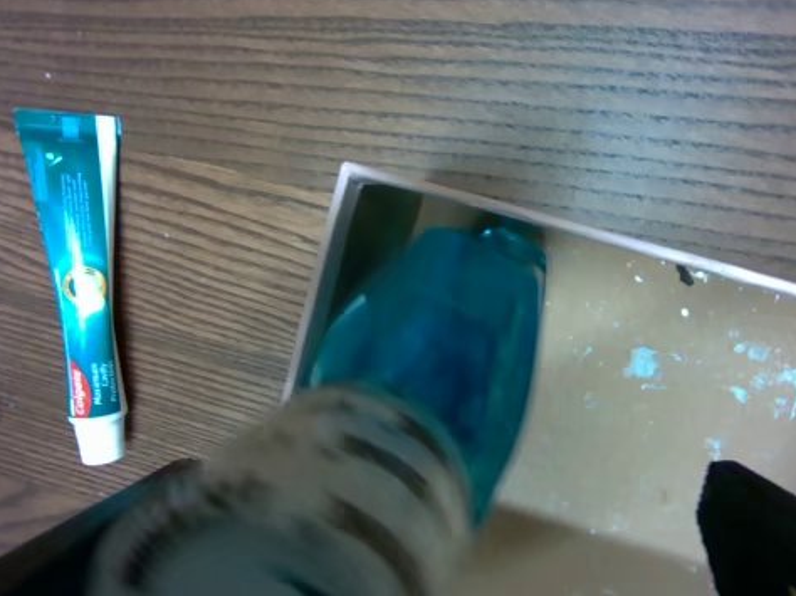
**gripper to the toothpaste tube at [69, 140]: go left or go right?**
Left.

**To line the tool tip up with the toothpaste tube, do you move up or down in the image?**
Up.

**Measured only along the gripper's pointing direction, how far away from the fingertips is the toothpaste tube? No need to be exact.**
6 in.

